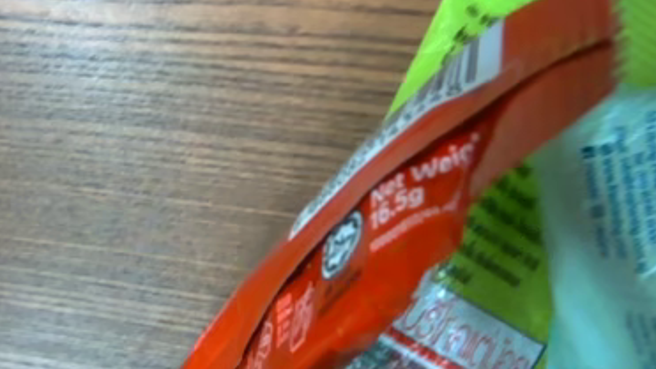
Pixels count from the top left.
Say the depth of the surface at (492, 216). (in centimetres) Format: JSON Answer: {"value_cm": 11.0}
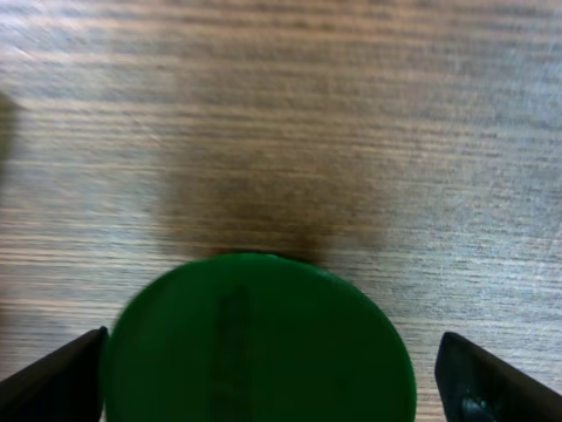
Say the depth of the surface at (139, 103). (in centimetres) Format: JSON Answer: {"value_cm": 9.1}
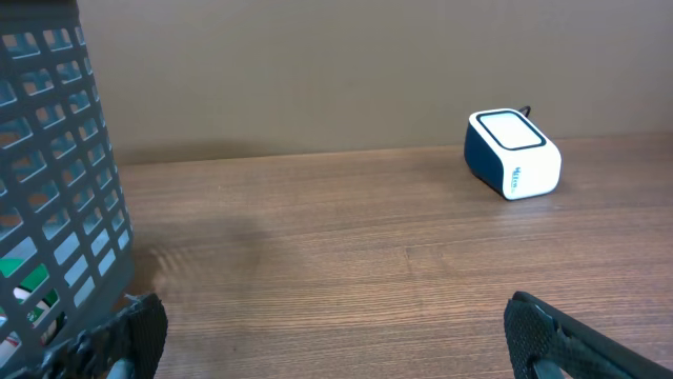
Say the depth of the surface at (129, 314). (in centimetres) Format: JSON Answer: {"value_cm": 8.0}
